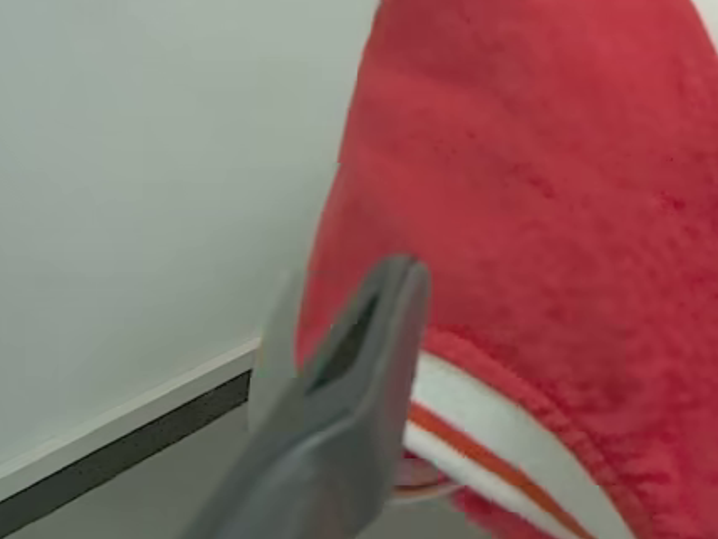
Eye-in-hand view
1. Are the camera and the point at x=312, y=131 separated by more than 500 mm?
Yes
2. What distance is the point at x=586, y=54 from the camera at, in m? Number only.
0.166
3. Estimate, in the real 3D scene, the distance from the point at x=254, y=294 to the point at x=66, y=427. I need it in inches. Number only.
7.8
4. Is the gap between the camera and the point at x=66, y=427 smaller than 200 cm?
Yes
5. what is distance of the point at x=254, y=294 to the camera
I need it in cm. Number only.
86.9
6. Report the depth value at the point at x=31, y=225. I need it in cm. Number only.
68.0
